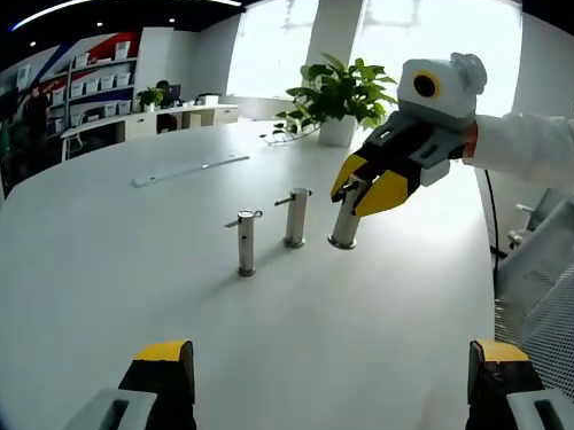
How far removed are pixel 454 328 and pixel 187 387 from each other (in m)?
0.228

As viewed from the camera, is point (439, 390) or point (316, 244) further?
point (316, 244)

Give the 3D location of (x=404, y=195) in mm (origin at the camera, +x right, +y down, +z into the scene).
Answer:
(92, -17, 177)

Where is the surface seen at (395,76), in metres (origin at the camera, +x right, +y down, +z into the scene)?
(1.052, -1.493, 2.069)

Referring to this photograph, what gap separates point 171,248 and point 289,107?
322.5 cm

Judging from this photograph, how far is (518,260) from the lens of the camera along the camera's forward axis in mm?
220

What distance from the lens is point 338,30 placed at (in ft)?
7.306

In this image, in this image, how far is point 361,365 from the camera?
148 mm

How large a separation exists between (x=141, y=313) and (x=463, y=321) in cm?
30.4

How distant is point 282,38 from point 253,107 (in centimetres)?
118.2

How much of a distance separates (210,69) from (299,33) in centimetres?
215.9

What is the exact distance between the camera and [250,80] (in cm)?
349.2

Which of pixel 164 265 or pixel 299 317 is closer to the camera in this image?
pixel 299 317

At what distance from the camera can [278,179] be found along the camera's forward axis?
0.474m

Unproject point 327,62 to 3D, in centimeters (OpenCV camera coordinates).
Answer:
(39.8, -181.0, 244.0)

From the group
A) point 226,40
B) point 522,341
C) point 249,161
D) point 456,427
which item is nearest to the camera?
point 456,427

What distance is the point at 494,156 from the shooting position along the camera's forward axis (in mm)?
194

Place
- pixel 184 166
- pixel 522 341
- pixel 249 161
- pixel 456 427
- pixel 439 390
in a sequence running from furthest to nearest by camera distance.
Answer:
1. pixel 249 161
2. pixel 184 166
3. pixel 522 341
4. pixel 439 390
5. pixel 456 427

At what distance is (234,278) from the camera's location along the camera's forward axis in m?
0.224

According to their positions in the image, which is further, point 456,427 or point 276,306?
point 276,306

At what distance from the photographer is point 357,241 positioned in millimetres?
300

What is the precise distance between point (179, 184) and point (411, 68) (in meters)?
0.403

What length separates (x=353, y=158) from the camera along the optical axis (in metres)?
0.211
